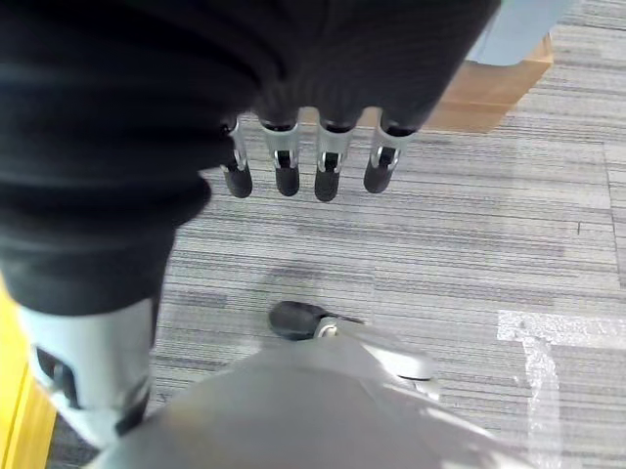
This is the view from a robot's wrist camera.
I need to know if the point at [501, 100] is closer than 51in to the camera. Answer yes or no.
Yes.
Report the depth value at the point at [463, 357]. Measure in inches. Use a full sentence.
The distance from the camera to the point at [463, 357] is 21.2in.
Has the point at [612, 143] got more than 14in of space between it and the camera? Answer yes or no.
Yes.
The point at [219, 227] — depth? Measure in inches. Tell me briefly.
From the lens, the point at [219, 227] is about 24.3in away.
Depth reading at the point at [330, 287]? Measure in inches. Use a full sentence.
Relative to the camera, the point at [330, 287] sits at a depth of 22.7in.
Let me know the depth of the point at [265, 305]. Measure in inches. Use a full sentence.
The range from the camera to the point at [265, 305] is 22.8in.
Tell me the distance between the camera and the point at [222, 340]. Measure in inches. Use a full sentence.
In this image, the depth of the point at [222, 340] is roughly 22.6in.
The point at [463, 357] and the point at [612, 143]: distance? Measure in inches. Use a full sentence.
The Euclidean distance from the point at [463, 357] to the point at [612, 143] measures 19.9in.
